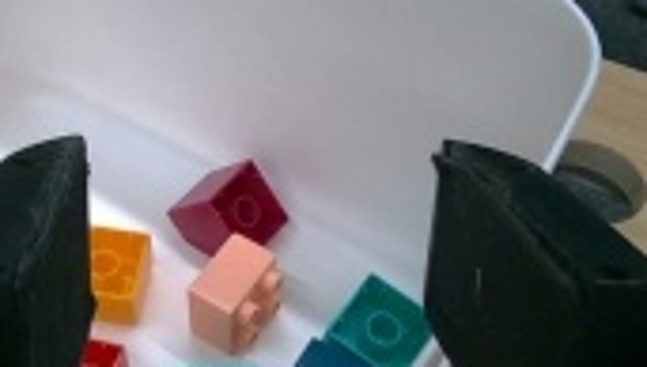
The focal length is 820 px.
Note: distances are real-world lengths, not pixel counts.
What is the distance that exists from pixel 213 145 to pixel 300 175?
1.82 inches

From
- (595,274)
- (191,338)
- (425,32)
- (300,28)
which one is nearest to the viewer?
(595,274)

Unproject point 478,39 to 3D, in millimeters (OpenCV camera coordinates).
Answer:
(46, -44, 260)

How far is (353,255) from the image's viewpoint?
348 millimetres

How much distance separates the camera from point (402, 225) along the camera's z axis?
333 millimetres

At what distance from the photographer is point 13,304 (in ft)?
0.233

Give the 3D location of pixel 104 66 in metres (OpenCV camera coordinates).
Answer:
(-0.103, -0.055, 0.372)

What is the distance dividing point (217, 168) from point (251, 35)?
7.9 centimetres

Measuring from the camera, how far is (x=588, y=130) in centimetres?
41.4

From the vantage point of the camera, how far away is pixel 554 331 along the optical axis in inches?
3.19

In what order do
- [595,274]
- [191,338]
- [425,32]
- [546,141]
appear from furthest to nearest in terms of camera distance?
1. [191,338]
2. [425,32]
3. [546,141]
4. [595,274]

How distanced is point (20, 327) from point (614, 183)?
0.376 meters

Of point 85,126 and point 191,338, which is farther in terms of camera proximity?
point 85,126

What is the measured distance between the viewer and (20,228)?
8.0cm

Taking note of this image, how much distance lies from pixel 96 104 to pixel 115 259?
0.338ft

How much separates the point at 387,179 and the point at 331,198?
3.5 cm

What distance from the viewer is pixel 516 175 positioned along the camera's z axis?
0.098 meters

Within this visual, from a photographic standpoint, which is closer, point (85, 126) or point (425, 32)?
point (425, 32)

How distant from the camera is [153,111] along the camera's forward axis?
14.80 inches

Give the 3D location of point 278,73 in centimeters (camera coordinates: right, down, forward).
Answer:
(-1.9, -4.2, 31.9)

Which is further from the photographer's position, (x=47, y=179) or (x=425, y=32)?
(x=425, y=32)

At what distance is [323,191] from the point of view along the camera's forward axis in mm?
346

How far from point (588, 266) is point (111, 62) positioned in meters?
0.321
